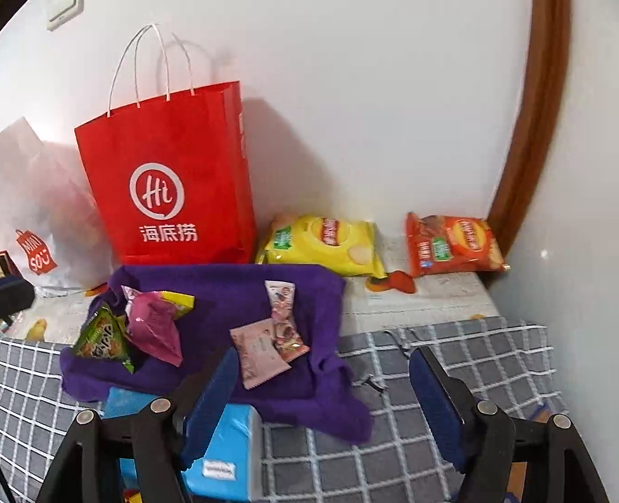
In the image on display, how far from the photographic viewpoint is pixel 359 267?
408 mm

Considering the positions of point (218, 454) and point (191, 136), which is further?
point (191, 136)

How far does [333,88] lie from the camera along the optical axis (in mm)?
359

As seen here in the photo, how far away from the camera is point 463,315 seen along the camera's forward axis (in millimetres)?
361

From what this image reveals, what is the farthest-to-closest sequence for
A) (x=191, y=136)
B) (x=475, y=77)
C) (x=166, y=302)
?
(x=475, y=77)
(x=166, y=302)
(x=191, y=136)

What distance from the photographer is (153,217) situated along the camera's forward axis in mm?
349

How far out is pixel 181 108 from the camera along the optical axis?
0.26 meters

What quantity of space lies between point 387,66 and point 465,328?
385mm

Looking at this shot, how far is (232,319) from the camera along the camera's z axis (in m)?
0.35

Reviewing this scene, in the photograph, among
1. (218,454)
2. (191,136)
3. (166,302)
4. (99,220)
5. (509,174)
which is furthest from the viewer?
(509,174)

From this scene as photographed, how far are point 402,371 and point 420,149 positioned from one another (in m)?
0.34

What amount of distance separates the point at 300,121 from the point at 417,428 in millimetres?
422

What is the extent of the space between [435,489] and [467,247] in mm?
377

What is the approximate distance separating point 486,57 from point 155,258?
611 millimetres

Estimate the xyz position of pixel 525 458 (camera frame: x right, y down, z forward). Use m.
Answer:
(0.062, 0.059, 0.047)

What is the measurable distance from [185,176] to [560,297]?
0.59m

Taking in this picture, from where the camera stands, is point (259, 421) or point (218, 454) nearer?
point (218, 454)

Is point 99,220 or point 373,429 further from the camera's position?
point 99,220

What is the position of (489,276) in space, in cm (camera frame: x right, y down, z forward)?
(40.2, 5.0, 54.2)

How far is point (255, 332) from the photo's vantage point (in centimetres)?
31.8

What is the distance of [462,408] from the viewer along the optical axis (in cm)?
6.5

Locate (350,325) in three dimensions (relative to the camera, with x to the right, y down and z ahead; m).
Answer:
(0.052, 0.093, 0.348)

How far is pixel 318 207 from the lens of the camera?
480mm
